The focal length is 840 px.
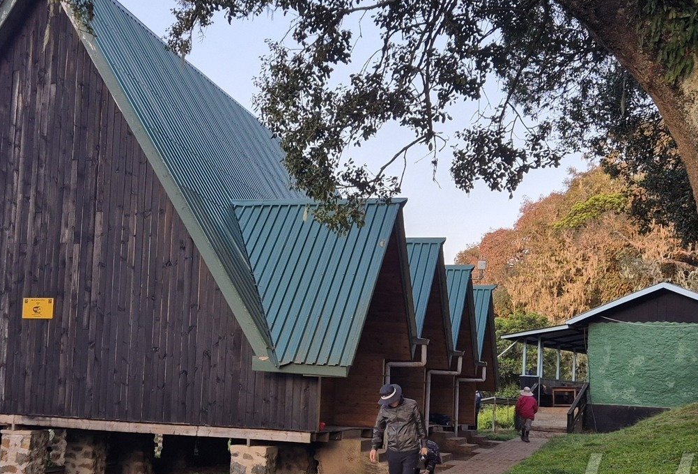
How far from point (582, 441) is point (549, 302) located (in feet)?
82.8

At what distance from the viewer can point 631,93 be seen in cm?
1348

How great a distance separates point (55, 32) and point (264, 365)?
7.03 metres

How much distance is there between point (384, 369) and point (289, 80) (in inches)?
238

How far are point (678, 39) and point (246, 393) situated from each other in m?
8.36

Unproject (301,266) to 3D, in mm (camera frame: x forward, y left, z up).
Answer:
(13668, 771, -477)

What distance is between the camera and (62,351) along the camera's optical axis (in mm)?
13793

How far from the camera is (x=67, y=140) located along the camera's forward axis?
46.7ft

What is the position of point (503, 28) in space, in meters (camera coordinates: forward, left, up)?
(11.23, -2.08, 2.79)

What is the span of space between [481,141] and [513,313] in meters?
33.0

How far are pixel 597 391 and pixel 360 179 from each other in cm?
1508

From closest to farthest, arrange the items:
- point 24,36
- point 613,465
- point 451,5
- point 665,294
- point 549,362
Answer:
point 451,5
point 613,465
point 24,36
point 665,294
point 549,362

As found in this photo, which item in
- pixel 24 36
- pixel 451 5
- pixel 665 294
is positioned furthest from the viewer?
pixel 665 294

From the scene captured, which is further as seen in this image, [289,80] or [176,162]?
[176,162]

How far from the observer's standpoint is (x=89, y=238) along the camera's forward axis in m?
13.9

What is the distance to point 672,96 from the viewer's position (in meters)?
6.49

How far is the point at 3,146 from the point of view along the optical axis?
48.2 ft

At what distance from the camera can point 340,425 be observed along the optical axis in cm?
1378

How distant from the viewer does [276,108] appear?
988 centimetres

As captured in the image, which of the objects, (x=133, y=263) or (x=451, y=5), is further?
(x=133, y=263)

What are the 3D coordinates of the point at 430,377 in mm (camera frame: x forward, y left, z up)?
(17964, -1725, -2978)

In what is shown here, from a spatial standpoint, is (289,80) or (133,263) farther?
(133,263)

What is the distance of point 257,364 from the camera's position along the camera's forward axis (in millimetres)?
12350
